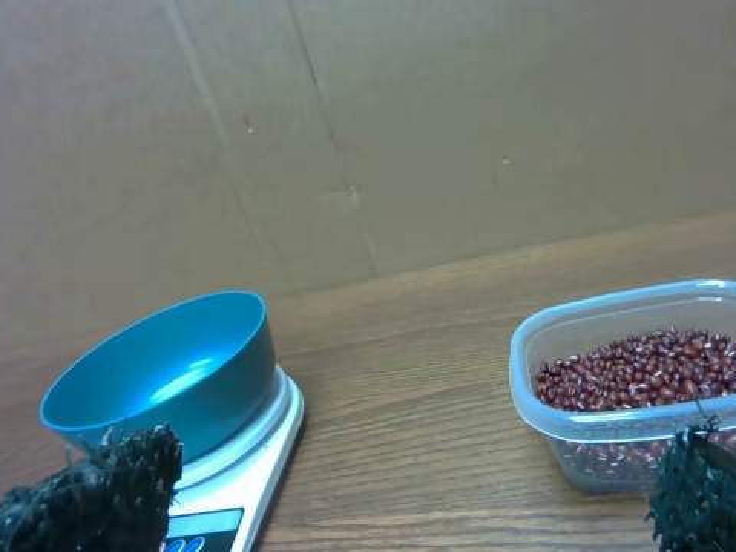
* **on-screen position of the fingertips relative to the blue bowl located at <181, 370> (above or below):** below
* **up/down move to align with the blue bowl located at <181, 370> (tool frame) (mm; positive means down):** +195
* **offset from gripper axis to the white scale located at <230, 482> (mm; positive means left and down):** (+138, +206)
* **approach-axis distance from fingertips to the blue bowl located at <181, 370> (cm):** 30
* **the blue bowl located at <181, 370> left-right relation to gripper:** left
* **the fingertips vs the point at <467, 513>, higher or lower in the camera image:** higher
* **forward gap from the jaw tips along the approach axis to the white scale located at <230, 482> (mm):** 183
